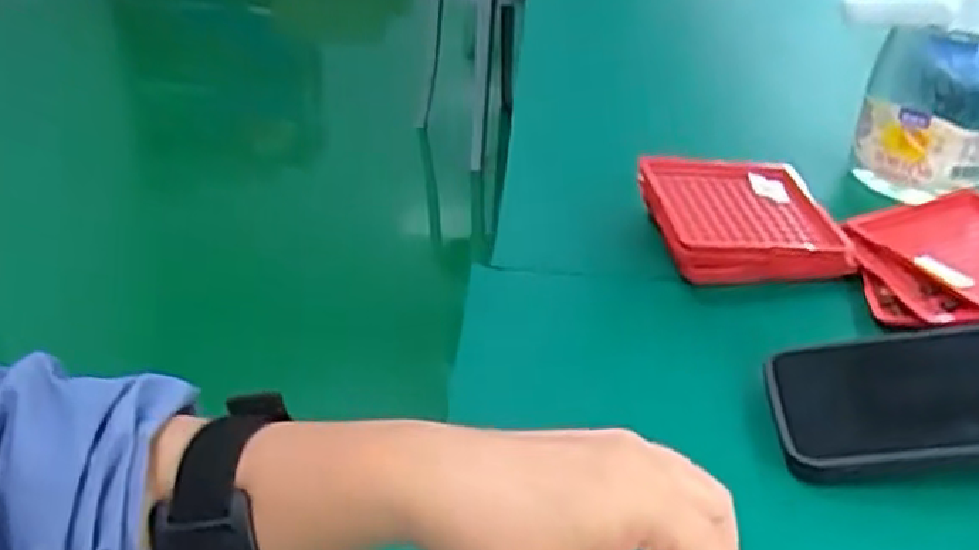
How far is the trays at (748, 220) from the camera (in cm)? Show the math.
Edges: (638, 159), (855, 274)
Physical size ≈ 14.6 cm
Apparent size = √((855 − 638)² + (274 − 159)²) = 246 px
Focal length ≈ 950 px
Distance from the camera = focal length × physical size / apparent size = 950 × 14.6 / 246 = 56.4 cm
